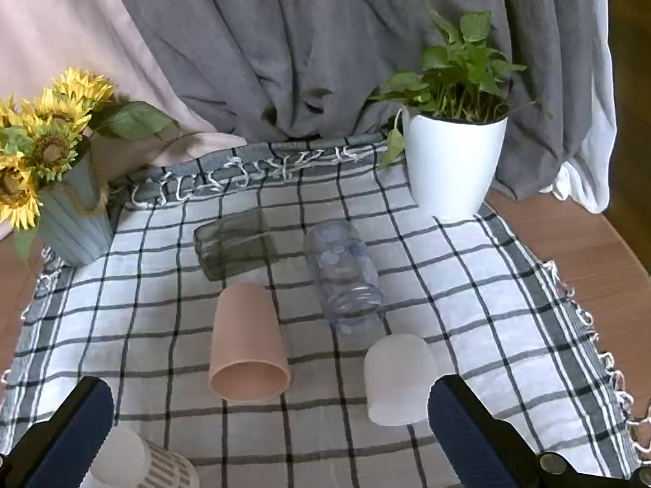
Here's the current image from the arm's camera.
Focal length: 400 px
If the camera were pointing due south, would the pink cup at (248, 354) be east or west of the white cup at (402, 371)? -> east
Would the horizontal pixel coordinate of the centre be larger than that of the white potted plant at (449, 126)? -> no
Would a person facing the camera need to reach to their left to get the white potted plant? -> yes
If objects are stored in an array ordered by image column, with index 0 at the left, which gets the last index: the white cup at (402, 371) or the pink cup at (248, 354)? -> the white cup
